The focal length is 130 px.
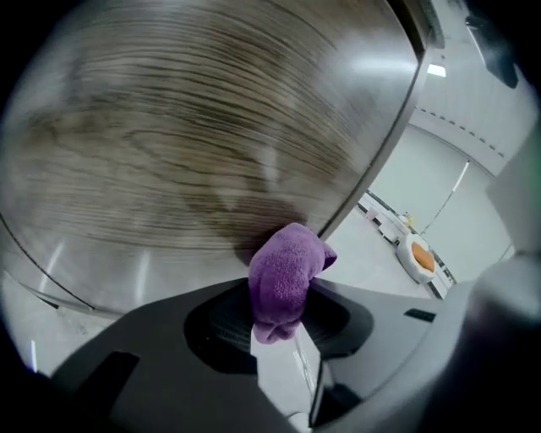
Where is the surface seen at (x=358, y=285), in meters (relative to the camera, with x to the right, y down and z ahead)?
(0.623, 0.506, 0.765)

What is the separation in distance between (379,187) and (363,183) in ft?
12.21

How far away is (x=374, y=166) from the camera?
0.09 metres

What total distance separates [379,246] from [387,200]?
177.9 cm

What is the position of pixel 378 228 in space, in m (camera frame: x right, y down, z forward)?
(2.273, 0.272, 2.315)

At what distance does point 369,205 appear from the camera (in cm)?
277.4

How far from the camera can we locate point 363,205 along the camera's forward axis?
9.625 feet

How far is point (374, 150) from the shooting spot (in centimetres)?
7.7

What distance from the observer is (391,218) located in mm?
2253

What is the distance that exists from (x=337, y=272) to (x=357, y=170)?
2.949 ft

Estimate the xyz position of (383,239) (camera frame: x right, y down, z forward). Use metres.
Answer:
(2.011, 0.431, 1.899)

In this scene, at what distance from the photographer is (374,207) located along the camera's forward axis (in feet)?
8.57

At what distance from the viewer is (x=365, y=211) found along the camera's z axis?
2864mm

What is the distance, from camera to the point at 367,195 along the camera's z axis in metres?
2.92

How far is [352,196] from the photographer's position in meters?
0.10
